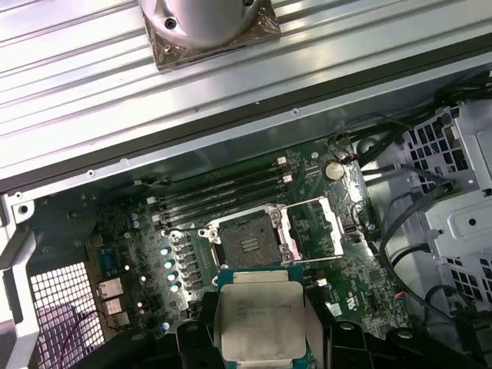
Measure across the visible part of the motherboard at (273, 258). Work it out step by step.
True span ≈ 30.0 cm
Endpoints: (104, 304), (378, 231)
Span in the image = √((378 − 104)² + (304 − 231)²) = 284 px
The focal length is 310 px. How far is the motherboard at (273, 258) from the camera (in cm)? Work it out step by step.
Depth = focal length × true span / span in the image = 310 × 30.0 / 284 = 32.7 cm
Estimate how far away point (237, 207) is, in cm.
34.0
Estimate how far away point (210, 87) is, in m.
0.376
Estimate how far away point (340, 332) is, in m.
0.110
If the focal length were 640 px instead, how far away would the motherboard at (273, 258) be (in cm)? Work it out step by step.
Depth = focal length × true span / span in the image = 640 × 30.0 / 284 = 67.6 cm
